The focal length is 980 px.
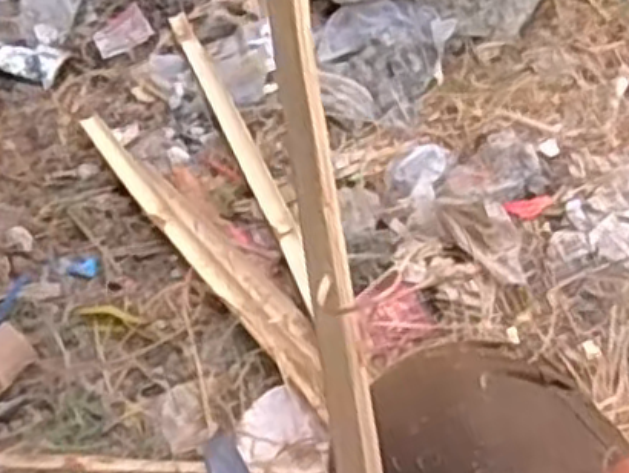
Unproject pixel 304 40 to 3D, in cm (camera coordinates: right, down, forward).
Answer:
(-0.4, -6.9, 34.2)

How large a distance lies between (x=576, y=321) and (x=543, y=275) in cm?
6.2

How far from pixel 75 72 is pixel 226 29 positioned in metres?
0.199

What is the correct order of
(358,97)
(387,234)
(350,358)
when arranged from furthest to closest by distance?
(358,97), (387,234), (350,358)

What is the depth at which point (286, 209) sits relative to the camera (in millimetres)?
1058

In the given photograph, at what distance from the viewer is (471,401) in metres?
0.438

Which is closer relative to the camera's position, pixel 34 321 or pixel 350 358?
pixel 350 358

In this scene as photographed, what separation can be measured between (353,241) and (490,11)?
0.349 metres

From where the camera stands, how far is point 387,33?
3.736 ft

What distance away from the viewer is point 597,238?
101.0 cm

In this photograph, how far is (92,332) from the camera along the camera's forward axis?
1.007 m

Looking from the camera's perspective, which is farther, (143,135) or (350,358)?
(143,135)

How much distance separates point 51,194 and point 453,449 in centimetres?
80.1

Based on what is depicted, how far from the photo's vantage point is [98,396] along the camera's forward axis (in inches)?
37.70

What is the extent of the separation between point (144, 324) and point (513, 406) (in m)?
0.606

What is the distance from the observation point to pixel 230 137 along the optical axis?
1.138 m

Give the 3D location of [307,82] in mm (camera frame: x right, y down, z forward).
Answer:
(-2, -54, 340)

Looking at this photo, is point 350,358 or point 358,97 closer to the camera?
point 350,358

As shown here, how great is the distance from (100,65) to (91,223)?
26.1cm

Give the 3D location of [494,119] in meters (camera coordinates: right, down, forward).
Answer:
(0.211, -0.137, 1.129)

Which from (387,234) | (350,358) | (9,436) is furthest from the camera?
(387,234)

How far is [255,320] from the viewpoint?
97.5cm

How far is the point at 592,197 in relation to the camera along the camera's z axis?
104.5cm
